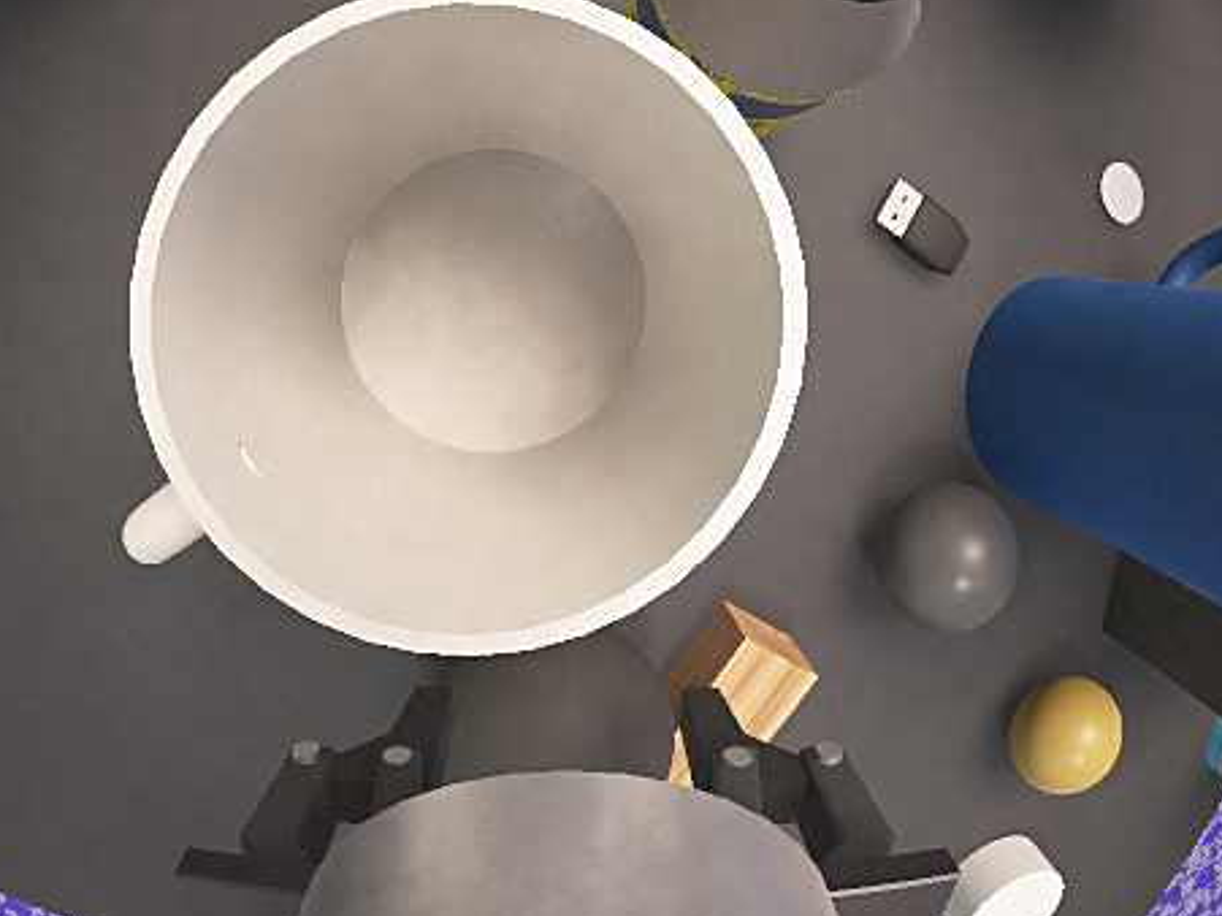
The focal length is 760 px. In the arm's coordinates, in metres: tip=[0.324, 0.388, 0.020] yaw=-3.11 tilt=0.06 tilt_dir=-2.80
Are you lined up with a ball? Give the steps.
Ball: at (559, 711)
Where the gripper would land: (551, 561)
Gap right in the image ~ 0.000 m
Gap up in the image ~ -0.013 m
Image right, in the arm's axes = (cos(yaw), sin(yaw)) = (cos(-3.11), sin(-3.11)) = (-1.000, -0.032)
Image up, in the arm's axes = (-sin(yaw), cos(yaw)) = (0.032, -1.000)
Move = gap right * image right + gap up * image up = 0.000 * (-1.000, -0.032) + (-0.013) * (0.032, -1.000) = (0.000, 0.013) m
Target = tip + move = (0.324, 0.388) + (0.000, 0.013) = (0.324, 0.401) m
Length of the move = sqrt(0.000**2 + 0.013**2) = 0.013 m
Lined up (within 0.02 m)? 0.013 < 0.02, so yes
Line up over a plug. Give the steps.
Plug: at (922, 229)
Where the gripper would land: (551, 561)
Gap right in the image ~ 0.100 m
Gap up in the image ~ 0.097 m
Image right, in the arm's axes = (cos(yaw), sin(yaw)) = (cos(-3.11), sin(-3.11)) = (-1.000, -0.032)
Image up, in the arm's axes = (-sin(yaw), cos(yaw)) = (0.032, -1.000)
Move = gap right * image right + gap up * image up = 0.100 * (-1.000, -0.032) + 0.097 * (0.032, -1.000) = (-0.097, -0.100) m
Target = tip + move = (0.324, 0.388) + (-0.097, -0.100) = (0.227, 0.288) m
Length of the move = sqrt((-0.097)**2 + (-0.100)**2) = 0.139 m
Lined up before moving (within 0.02 m)? 0.139 >= 0.02, so no
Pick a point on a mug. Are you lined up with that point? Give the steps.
Mug: at (464, 321)
Where the gripper would land: (551, 561)
Gap right in the image ~ -0.022 m
Gap up in the image ~ 0.067 m
Image right, in the arm's axes = (cos(yaw), sin(yaw)) = (cos(-3.11), sin(-3.11)) = (-1.000, -0.032)
Image up, in the arm's axes = (-sin(yaw), cos(yaw)) = (0.032, -1.000)
Move = gap right * image right + gap up * image up = -0.022 * (-1.000, -0.032) + 0.067 * (0.032, -1.000) = (0.024, -0.066) m
Target = tip + move = (0.324, 0.388) + (0.024, -0.066) = (0.348, 0.322) m
Length of the move = sqrt(0.024**2 + (-0.066)**2) = 0.070 m
Lined up (within 0.02 m)? 0.070 >= 0.02, so no
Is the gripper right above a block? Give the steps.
Block: at (743, 673)
Where the gripper would land: (551, 561)
Gap right in the image ~ 0.051 m
Gap up in the image ~ -0.024 m
Image right, in the arm's axes = (cos(yaw), sin(yaw)) = (cos(-3.11), sin(-3.11)) = (-1.000, -0.032)
Image up, in the arm's axes = (-sin(yaw), cos(yaw)) = (0.032, -1.000)
Move = gap right * image right + gap up * image up = 0.051 * (-1.000, -0.032) + (-0.024) * (0.032, -1.000) = (-0.052, 0.022) m
Target = tip + move = (0.324, 0.388) + (-0.052, 0.022) = (0.272, 0.410) m
Length of the move = sqrt((-0.052)**2 + 0.022**2) = 0.056 m
Lined up (within 0.02 m)? 0.056 >= 0.02, so no
